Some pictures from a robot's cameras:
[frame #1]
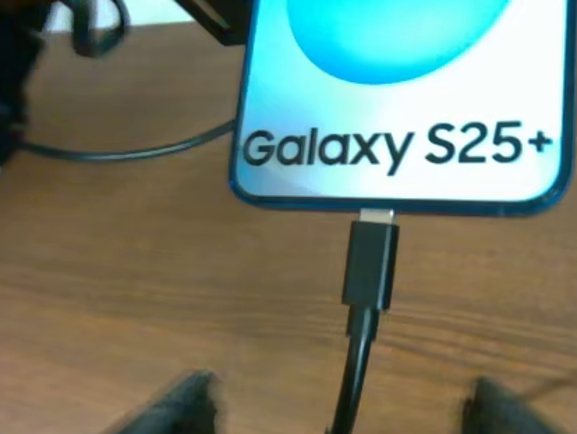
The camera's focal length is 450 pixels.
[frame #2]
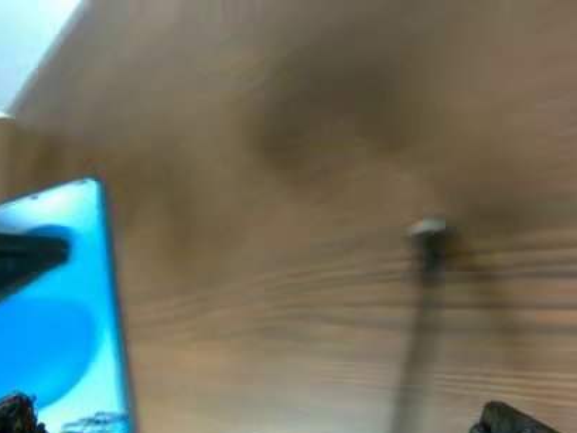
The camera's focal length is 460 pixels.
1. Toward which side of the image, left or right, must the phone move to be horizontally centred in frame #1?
left
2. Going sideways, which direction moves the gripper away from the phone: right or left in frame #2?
right
